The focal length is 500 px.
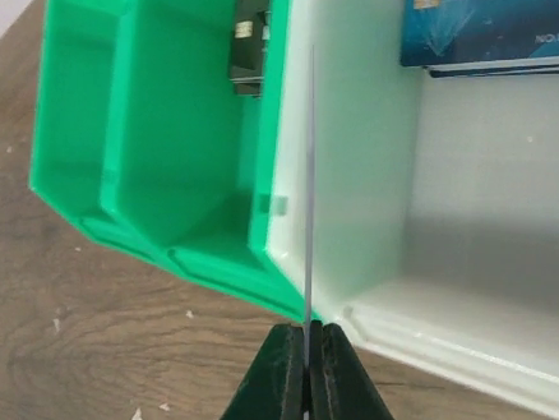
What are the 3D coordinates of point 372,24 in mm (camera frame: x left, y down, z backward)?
(-36, -71, -186)

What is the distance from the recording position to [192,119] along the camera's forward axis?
27.9 centimetres

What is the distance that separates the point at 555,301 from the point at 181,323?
0.812 ft

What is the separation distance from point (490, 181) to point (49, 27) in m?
0.30

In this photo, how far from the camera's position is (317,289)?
185mm

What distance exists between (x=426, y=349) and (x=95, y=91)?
11.64 inches

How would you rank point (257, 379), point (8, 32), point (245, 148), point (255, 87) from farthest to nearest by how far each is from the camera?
point (8, 32) > point (245, 148) > point (255, 87) > point (257, 379)

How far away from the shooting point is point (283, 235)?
0.564 ft

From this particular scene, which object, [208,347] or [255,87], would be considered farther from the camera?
[208,347]

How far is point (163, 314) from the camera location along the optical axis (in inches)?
14.62

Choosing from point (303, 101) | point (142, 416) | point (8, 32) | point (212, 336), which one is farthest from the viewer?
point (8, 32)

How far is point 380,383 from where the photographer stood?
0.24 meters

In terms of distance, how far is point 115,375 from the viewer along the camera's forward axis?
1.380ft

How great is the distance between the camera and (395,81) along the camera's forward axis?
0.660 feet

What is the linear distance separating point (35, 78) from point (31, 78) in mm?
10

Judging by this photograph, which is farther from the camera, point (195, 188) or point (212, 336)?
point (212, 336)

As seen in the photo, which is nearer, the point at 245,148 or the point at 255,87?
the point at 255,87

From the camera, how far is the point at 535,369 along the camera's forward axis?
0.15 m

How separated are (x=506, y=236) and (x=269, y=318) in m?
0.15

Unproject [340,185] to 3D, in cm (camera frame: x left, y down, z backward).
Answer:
(-2.3, -0.9, -18.5)

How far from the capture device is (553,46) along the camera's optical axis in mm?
159

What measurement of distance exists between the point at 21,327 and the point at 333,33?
1.786 feet

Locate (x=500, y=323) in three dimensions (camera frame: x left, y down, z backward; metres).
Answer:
(-0.079, 0.040, -0.177)
